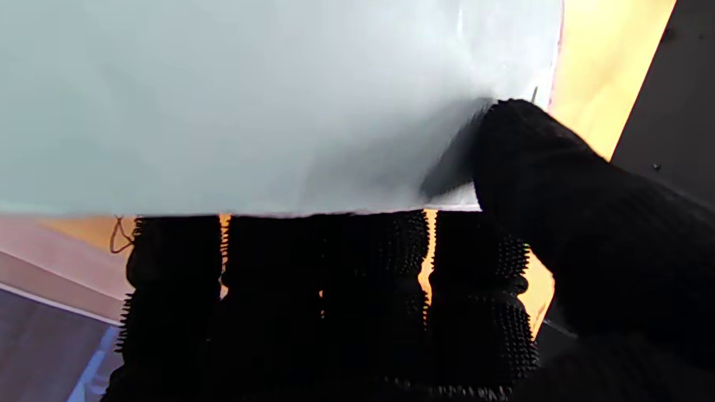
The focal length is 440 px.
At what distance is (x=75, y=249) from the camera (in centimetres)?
42.5

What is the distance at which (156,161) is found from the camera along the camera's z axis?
6.9 cm

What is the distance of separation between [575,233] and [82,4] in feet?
0.25

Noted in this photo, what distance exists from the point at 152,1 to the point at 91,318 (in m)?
0.47

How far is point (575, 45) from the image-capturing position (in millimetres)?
670

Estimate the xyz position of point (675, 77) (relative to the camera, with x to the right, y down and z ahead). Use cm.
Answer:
(208.8, -80.9, 276.3)

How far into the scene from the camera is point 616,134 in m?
0.74

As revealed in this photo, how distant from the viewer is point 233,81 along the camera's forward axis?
0.232ft

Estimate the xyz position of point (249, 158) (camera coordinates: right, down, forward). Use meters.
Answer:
(-0.018, -0.007, 0.075)

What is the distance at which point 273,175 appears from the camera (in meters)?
0.08

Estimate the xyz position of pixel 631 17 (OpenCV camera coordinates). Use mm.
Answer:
(476, -319, 726)

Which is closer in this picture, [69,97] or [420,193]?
[69,97]

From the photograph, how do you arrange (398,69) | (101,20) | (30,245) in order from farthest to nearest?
(30,245) > (398,69) > (101,20)

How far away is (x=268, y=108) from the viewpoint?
0.07m

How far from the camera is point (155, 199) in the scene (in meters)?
0.07

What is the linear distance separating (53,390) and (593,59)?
2.755 feet

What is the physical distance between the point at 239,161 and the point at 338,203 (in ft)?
0.07

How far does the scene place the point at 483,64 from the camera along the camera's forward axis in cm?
9.4

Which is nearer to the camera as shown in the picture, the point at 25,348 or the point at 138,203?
the point at 138,203

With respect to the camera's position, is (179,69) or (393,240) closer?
(179,69)

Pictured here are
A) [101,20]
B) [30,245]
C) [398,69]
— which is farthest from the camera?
[30,245]

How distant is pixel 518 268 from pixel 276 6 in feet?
0.26
